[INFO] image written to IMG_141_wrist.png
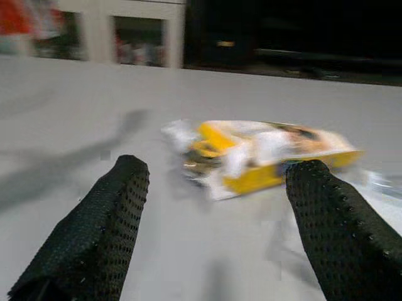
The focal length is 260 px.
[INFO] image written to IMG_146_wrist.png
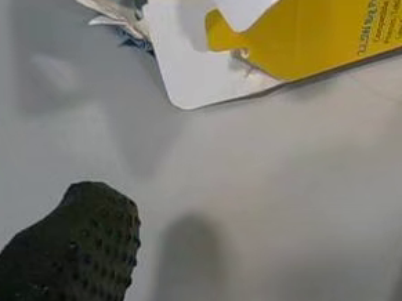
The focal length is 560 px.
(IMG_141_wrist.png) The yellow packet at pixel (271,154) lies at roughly 0.268 meters from the camera.
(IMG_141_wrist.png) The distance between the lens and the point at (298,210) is 0.093 meters.
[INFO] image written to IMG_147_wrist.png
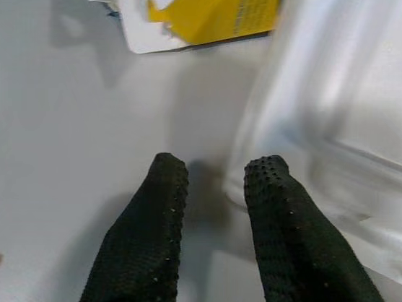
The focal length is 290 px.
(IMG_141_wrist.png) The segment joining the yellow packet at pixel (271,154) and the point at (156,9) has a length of 0.970 meters.
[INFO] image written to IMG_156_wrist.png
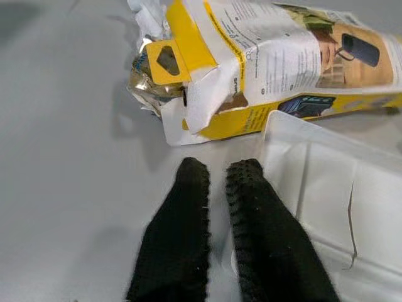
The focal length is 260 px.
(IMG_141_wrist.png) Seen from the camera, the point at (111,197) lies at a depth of 0.069 meters.
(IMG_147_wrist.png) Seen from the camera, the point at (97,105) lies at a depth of 0.129 meters.
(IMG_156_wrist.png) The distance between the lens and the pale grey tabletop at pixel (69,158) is 0.164 meters.
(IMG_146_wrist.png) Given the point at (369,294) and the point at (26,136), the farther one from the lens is the point at (26,136).
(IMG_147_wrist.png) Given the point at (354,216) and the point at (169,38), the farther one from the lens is the point at (169,38).
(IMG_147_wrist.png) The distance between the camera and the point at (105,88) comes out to 0.133 meters.
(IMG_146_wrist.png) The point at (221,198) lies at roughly 0.136 meters from the camera.
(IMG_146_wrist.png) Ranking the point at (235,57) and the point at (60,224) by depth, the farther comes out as the point at (235,57).
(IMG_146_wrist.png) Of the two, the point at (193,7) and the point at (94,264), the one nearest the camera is the point at (94,264).
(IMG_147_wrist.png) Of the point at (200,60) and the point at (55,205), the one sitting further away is the point at (200,60).
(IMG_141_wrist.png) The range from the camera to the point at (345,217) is 0.065 meters.
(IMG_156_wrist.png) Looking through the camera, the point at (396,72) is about 0.168 meters away.
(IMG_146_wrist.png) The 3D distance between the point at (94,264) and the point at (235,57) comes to 0.078 meters.
